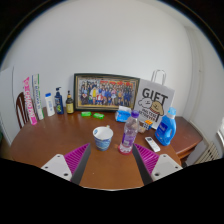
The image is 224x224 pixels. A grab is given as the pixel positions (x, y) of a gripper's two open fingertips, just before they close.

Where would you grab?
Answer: [[92, 138], [111, 143]]

